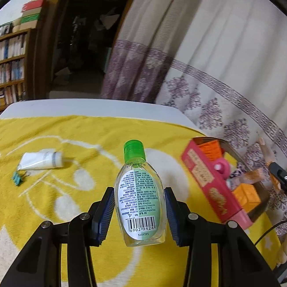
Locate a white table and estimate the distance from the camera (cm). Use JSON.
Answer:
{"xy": [93, 107], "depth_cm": 43.1}

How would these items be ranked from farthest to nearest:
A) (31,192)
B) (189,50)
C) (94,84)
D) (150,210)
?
(94,84)
(189,50)
(31,192)
(150,210)

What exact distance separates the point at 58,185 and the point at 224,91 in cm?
56.3

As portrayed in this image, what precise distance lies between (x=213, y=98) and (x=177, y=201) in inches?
20.02

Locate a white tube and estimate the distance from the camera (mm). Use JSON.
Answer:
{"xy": [41, 160], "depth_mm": 186}

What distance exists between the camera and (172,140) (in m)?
0.388

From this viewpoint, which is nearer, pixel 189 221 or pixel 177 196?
pixel 189 221

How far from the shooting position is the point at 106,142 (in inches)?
11.74

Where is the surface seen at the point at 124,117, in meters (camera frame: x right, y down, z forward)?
(-0.059, -0.082, 0.418)

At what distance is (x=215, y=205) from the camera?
228 mm

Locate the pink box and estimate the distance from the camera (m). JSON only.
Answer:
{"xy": [210, 188], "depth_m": 0.245}

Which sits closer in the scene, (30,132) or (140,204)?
(140,204)

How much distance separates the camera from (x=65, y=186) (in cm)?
18.7

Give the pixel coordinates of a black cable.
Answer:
[274, 227]

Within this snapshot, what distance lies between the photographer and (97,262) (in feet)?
0.368

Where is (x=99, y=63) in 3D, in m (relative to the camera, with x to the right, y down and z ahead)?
(-1.229, -2.351, 3.294)

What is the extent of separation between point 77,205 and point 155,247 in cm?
13.2

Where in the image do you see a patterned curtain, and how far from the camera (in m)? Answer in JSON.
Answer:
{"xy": [237, 92], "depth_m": 0.380}

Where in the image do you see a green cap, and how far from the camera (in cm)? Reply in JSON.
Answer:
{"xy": [134, 150], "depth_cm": 13.6}

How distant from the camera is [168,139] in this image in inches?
15.15

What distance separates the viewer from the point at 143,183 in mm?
106

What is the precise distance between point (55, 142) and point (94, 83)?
2778 mm

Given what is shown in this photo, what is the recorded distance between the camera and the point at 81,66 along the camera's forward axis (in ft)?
9.954
